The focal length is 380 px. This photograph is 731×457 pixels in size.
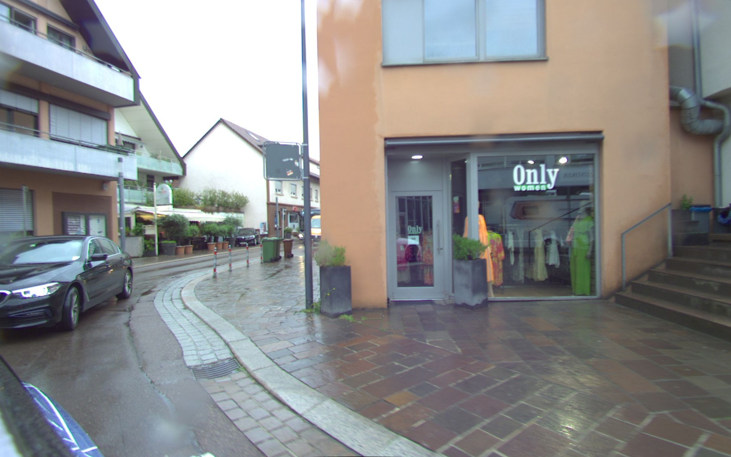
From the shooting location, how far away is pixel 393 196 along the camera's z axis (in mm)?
7239

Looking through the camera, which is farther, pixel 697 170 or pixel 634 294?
pixel 697 170

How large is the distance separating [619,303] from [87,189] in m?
19.9

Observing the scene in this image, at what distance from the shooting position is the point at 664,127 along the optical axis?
6.41m

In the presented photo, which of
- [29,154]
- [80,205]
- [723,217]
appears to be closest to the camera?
[723,217]

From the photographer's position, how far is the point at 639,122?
6.41m

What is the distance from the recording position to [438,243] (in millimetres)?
7253

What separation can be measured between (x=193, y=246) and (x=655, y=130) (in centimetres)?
2531

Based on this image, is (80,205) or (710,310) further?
(80,205)

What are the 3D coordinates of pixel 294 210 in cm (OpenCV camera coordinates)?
(-671, -172, 3879)

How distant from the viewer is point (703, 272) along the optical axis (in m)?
5.48

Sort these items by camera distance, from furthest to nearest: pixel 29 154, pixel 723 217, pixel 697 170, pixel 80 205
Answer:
pixel 80 205
pixel 29 154
pixel 697 170
pixel 723 217

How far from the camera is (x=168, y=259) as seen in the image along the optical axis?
68.1 ft

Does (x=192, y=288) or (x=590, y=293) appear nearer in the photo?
(x=590, y=293)

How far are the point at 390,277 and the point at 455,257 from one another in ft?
3.88

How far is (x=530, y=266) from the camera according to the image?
27.8ft

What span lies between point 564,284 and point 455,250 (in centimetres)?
368

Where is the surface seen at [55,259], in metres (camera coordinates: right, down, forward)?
(-6.62, 0.68, 8.25)

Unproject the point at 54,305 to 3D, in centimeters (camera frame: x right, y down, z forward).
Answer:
(-441, 110, 549)

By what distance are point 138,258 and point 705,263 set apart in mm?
24154

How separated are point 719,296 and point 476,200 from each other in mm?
3408

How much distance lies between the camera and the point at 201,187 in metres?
35.3

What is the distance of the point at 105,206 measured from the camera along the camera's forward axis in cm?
1780
